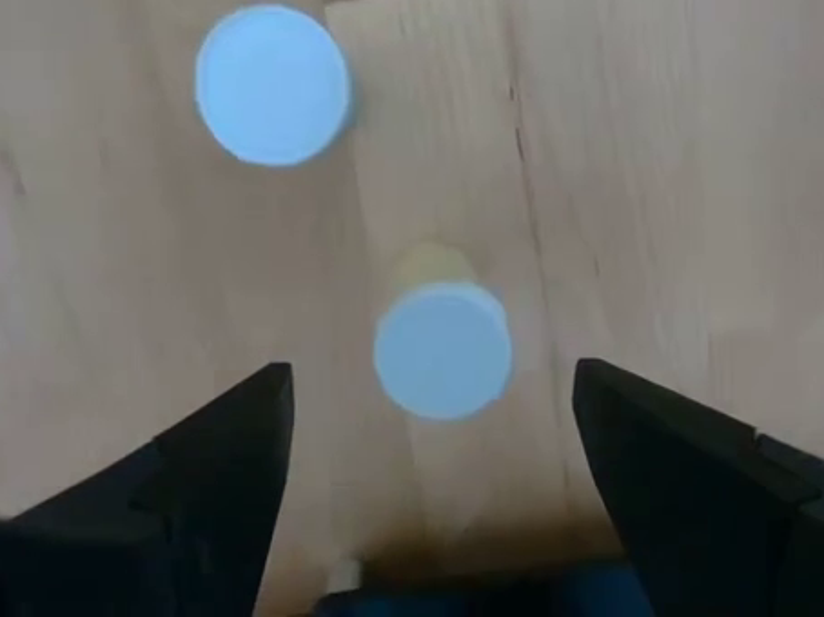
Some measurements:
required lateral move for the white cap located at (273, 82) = left
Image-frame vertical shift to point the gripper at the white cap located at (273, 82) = up
